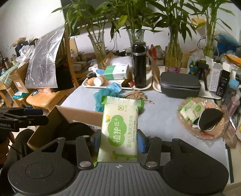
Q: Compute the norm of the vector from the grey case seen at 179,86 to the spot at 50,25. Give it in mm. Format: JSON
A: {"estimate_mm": 1688}
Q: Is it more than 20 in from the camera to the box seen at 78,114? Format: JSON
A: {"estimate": false}
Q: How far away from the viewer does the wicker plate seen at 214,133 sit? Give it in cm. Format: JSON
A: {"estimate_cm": 31.2}
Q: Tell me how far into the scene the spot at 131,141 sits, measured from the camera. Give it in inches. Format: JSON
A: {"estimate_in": 5.0}
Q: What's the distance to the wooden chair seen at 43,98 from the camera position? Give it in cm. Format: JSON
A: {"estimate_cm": 74.6}
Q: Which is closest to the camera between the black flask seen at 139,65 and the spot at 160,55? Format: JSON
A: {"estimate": "black flask seen at 139,65"}
